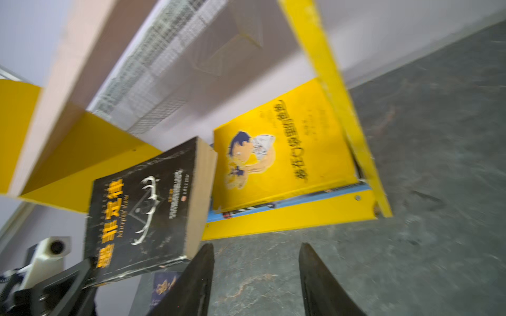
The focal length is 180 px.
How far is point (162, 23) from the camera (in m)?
0.400
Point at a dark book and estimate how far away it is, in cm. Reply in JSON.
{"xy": [150, 202], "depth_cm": 23.2}
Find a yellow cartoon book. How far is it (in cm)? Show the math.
Location: (282, 148)
Edge pixels: (265, 103), (286, 198)
Size in pixels = √((286 - 265)² + (198 - 103)²) = 97 px
Real size ≈ 14.3 cm
Distance from the camera = focal length × real size / size in pixels = 180 × 14.3 / 97 = 26.5 cm
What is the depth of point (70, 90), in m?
0.123
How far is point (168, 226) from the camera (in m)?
0.201
